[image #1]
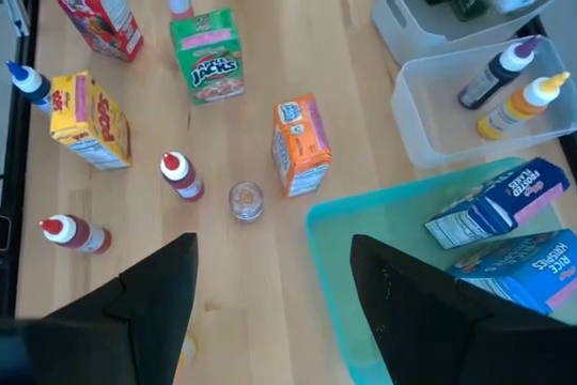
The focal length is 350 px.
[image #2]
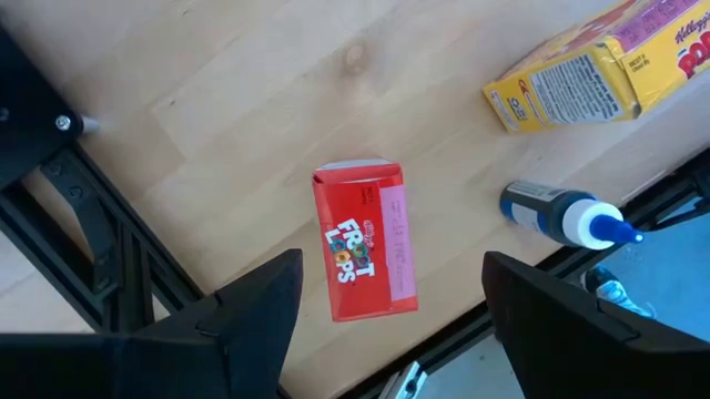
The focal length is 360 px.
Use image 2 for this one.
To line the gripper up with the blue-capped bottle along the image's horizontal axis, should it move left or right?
right
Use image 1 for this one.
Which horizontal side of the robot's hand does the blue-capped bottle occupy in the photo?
left
